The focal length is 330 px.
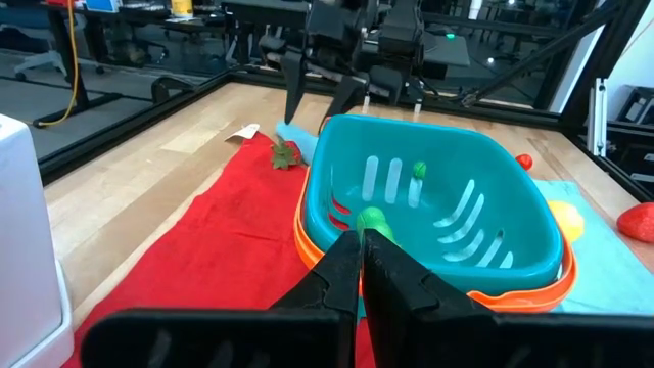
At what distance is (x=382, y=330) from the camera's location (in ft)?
0.25

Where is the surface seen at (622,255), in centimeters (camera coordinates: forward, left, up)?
(34.0, -30.4, -7.0)

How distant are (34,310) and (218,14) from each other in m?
2.07

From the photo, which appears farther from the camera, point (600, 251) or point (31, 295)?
point (600, 251)

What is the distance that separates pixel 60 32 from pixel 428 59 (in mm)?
2604

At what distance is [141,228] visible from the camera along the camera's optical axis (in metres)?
0.30

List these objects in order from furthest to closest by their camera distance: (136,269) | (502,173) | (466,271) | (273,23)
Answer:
(273,23)
(502,173)
(136,269)
(466,271)

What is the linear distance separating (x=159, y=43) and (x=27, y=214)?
404.1cm

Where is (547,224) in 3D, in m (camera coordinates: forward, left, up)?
(0.203, -0.135, -0.023)

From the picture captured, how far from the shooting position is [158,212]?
319mm

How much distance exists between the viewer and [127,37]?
11.274 ft

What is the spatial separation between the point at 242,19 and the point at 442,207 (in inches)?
38.78

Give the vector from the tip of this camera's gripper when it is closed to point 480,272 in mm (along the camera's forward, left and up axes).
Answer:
(62, -68, -25)

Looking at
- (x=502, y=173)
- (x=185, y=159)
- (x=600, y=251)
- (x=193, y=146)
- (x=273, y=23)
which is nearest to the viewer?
(x=502, y=173)

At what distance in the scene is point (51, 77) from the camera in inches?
118.19

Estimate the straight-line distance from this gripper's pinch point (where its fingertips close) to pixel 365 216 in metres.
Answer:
0.20

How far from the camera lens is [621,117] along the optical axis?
304.9 cm

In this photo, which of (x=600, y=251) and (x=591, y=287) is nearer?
(x=591, y=287)

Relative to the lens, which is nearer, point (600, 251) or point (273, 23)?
point (600, 251)

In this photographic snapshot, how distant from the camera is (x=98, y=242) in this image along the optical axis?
276 mm

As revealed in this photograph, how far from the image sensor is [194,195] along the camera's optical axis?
1.145ft

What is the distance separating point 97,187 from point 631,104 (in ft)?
13.23

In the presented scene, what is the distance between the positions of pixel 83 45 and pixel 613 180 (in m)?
4.42

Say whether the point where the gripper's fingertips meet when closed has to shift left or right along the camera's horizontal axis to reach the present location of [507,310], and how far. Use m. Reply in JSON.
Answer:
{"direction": "right", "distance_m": 0.079}

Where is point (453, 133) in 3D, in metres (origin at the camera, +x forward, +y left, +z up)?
(0.338, -0.126, 0.056)

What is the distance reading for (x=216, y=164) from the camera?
40.8cm

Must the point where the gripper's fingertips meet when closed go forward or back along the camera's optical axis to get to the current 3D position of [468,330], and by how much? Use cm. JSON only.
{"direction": "back", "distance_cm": 7.1}
